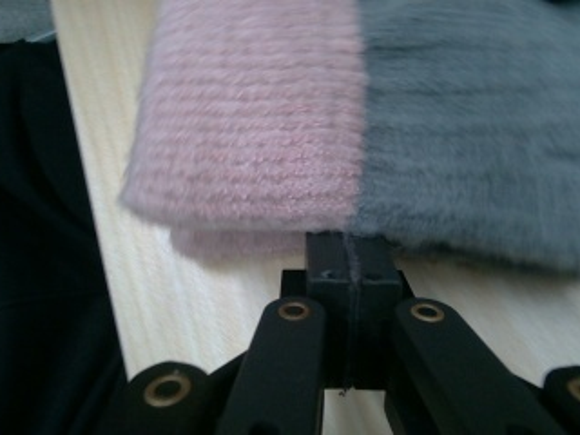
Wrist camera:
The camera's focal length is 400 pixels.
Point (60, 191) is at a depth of 23.2 cm.
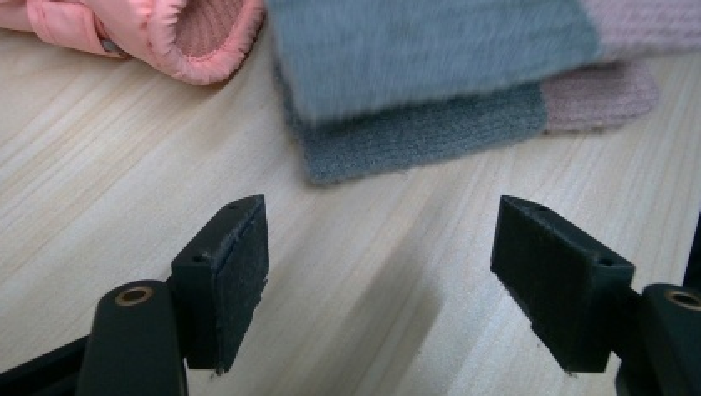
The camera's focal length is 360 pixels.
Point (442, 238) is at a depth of 13.1 cm.
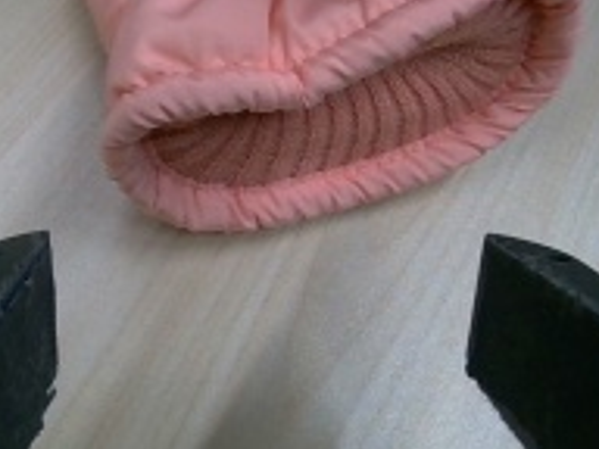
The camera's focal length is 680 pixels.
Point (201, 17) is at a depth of 12.4 cm.
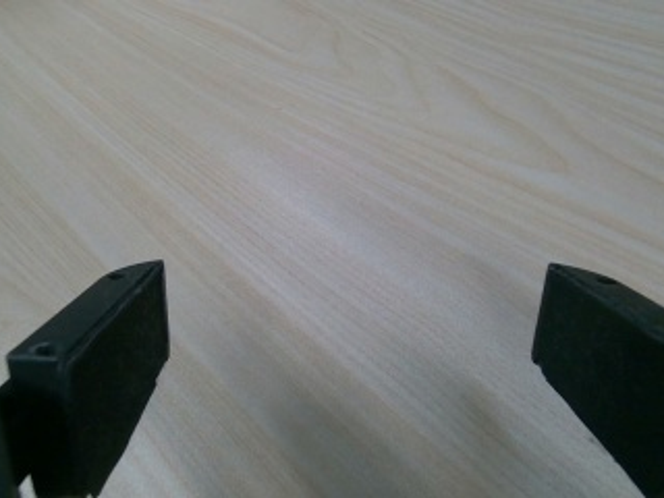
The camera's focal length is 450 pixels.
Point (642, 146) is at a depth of 16.4 cm.
